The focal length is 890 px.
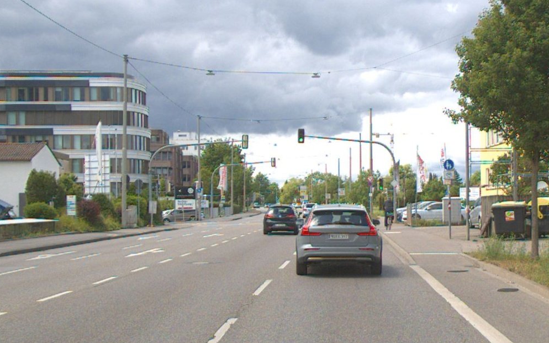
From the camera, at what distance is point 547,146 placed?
20.9m

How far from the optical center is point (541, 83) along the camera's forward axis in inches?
786

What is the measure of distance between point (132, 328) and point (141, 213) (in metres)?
52.9

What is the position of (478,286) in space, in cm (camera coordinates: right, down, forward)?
(369, 199, 1582)

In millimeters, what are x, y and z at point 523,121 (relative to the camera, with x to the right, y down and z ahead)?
(5963, -1142, 20975)

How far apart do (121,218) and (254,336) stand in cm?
4826

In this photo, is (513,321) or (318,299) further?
(318,299)

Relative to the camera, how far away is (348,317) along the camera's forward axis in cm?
1171

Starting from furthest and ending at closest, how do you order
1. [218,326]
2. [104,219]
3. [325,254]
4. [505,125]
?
1. [104,219]
2. [505,125]
3. [325,254]
4. [218,326]

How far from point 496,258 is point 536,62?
4.63m

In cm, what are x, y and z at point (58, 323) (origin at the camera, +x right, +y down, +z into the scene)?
(-264, 179, 1120)

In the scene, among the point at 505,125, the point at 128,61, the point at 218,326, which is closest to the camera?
the point at 218,326

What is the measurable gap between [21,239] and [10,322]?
92.4 ft

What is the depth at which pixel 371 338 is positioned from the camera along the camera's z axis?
984 cm

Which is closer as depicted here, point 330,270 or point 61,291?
point 61,291

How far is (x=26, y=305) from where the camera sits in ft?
43.1

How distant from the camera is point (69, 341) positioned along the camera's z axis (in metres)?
9.72

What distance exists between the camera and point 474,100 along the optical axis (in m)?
22.0

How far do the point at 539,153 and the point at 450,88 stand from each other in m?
2.66

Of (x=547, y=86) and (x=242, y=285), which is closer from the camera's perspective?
(x=242, y=285)

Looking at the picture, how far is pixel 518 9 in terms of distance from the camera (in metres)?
21.2

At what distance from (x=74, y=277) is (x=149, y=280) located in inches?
78.0

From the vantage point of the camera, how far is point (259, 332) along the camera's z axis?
33.9ft
